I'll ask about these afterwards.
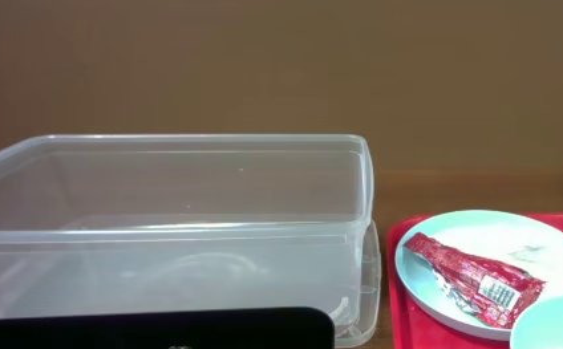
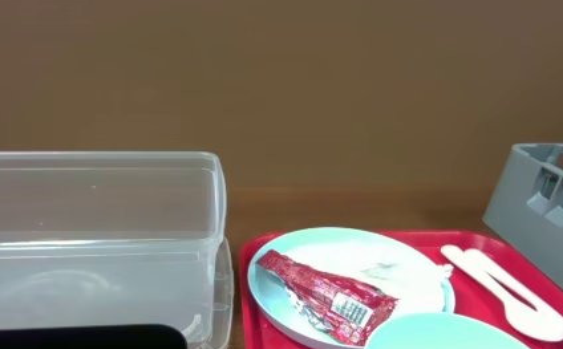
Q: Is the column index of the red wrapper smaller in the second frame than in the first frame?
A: Yes
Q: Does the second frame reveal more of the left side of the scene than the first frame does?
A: No
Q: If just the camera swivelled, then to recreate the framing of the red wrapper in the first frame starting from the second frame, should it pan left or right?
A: Left
